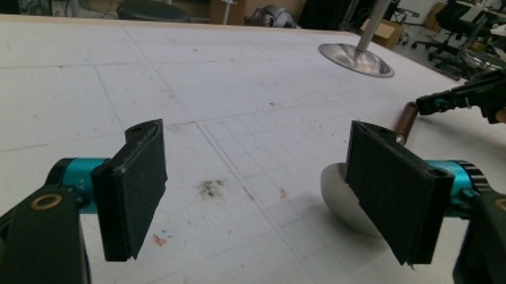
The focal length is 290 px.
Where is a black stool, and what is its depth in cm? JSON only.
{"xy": [136, 9], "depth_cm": 120.8}
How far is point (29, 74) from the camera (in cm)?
27.8
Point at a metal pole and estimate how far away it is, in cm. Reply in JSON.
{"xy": [379, 11], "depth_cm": 50.5}
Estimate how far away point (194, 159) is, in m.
0.230
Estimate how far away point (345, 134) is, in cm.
31.5
